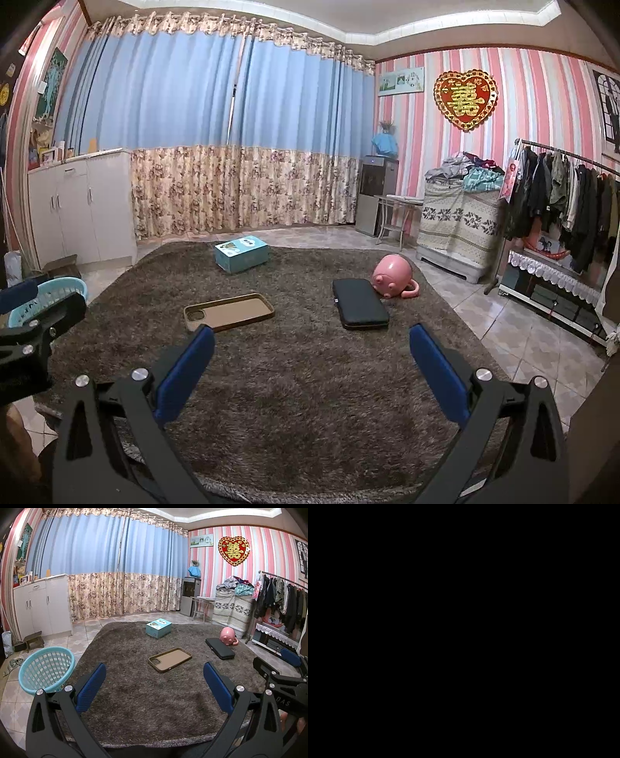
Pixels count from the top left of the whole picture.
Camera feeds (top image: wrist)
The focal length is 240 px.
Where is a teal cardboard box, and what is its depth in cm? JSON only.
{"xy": [241, 253], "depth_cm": 51.1}
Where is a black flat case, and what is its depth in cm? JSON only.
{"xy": [361, 304], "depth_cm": 41.0}
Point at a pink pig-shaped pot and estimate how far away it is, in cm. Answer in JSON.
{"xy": [394, 280], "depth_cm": 45.2}
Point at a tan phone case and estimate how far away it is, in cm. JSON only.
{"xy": [229, 312], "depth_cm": 38.0}
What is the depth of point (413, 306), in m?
0.425
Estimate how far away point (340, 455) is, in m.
0.166
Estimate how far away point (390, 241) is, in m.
2.789
